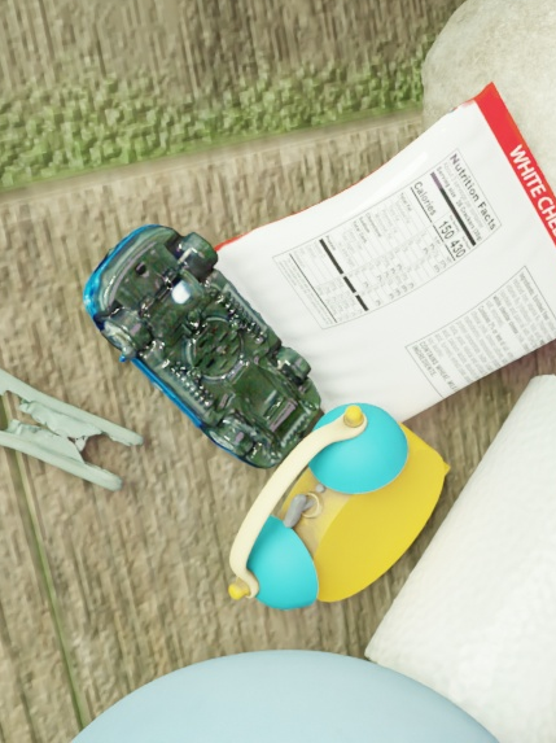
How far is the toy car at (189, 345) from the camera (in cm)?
49.1
